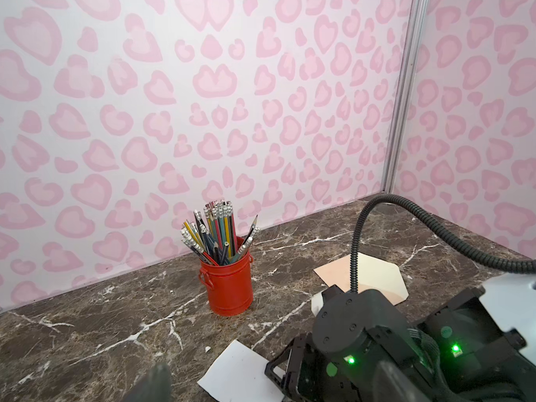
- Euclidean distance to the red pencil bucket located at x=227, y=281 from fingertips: 0.390 m
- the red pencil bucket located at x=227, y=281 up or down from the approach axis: down
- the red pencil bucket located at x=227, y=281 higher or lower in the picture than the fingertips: higher
